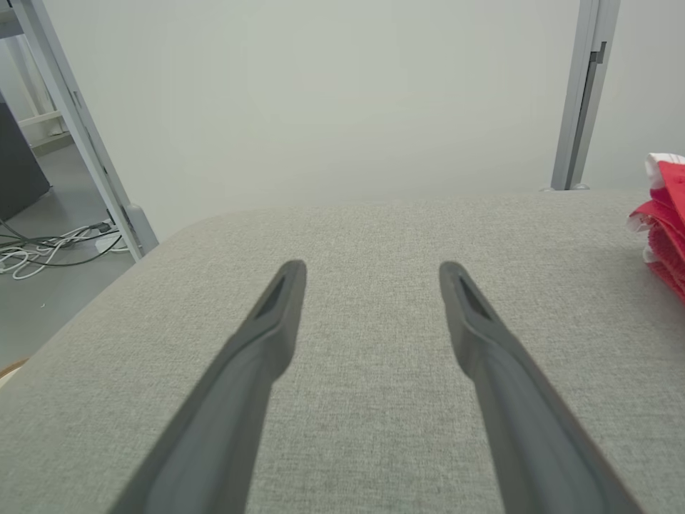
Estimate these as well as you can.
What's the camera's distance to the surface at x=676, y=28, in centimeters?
48.2 cm
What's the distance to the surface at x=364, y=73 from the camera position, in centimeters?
62.5 cm
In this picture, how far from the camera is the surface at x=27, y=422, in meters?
0.246 m
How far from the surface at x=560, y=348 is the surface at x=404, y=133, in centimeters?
55.5 cm
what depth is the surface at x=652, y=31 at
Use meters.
0.493 m
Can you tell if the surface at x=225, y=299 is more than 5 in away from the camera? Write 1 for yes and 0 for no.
1
